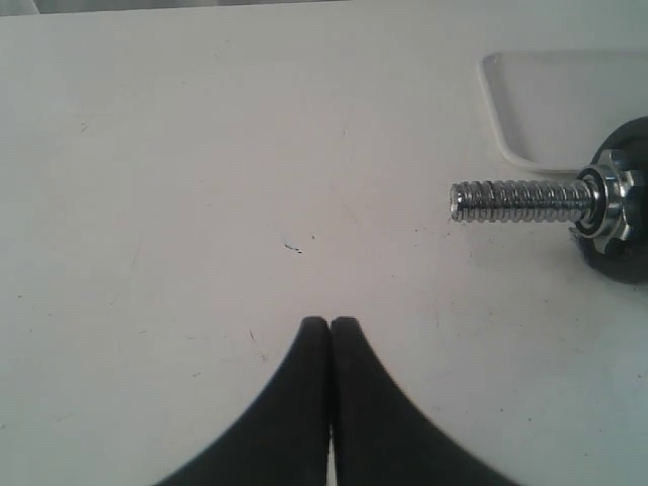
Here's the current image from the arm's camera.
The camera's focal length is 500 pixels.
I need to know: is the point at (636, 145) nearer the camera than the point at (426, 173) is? Yes
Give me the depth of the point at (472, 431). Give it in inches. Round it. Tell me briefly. Roughly 9 in from the viewpoint.
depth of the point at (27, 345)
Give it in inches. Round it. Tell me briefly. Roughly 11 in.
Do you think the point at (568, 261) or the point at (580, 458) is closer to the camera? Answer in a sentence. The point at (580, 458) is nearer the lens.
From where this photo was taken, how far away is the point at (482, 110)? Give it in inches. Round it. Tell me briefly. 17 in.
